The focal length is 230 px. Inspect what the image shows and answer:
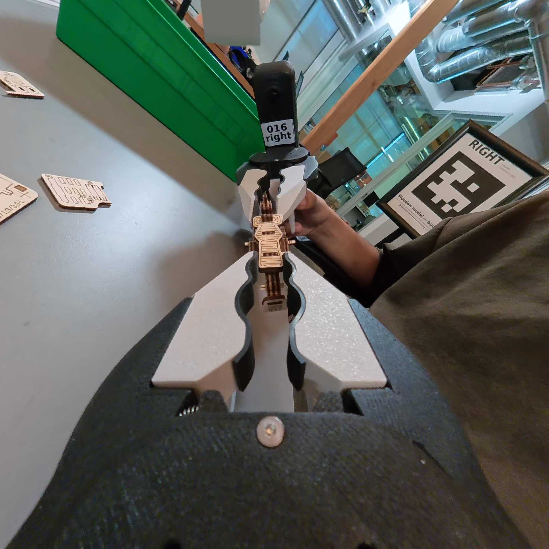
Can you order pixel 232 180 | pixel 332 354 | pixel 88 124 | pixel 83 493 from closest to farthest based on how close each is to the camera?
1. pixel 83 493
2. pixel 332 354
3. pixel 88 124
4. pixel 232 180

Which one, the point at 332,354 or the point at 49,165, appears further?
the point at 49,165

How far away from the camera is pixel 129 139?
0.834ft

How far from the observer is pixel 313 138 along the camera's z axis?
2.484 metres

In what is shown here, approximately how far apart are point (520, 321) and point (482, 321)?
2.4cm

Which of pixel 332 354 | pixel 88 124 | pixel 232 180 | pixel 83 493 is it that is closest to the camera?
pixel 83 493

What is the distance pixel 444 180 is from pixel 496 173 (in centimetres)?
11.1

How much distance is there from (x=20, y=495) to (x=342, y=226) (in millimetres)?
379

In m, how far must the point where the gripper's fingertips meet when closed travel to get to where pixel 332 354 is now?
0.092

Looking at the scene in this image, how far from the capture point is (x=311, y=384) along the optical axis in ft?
0.234

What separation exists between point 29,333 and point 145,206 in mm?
138

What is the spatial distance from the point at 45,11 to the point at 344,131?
572.1cm

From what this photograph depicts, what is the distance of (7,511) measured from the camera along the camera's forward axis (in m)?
0.074

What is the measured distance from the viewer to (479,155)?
622 mm

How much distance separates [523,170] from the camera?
1.899ft

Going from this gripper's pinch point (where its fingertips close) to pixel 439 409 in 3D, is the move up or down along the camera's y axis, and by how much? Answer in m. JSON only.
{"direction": "down", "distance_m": 0.048}

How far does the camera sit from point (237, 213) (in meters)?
0.343

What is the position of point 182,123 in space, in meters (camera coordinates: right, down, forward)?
(-0.137, -0.225, 0.343)

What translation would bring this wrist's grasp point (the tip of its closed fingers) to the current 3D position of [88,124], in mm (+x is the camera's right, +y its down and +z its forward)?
(-177, -129, 67)

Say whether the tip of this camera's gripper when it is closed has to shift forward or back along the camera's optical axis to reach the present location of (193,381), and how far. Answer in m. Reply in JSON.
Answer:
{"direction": "back", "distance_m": 0.089}

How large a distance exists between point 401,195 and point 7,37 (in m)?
0.811

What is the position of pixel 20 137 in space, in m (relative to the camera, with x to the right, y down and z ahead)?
(-0.176, -0.095, 0.159)

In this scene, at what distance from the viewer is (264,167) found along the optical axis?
0.879 ft

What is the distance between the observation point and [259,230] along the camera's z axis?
16.2 centimetres

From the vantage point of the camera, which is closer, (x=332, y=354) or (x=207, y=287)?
(x=332, y=354)

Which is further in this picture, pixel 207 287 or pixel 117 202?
pixel 117 202

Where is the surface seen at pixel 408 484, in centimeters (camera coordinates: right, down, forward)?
(2.5, 3.9, 4.3)
